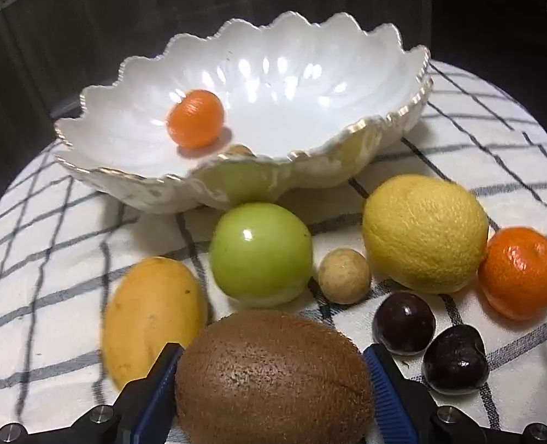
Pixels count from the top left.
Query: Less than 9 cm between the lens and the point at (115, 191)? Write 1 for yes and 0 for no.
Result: 0
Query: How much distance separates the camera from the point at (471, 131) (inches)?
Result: 9.8 in
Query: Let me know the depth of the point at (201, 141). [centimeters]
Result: 24.9 cm
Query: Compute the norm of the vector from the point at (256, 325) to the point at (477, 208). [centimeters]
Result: 10.9 cm
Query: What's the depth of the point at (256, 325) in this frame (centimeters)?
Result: 9.5 cm
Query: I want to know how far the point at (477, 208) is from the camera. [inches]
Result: 5.1 in
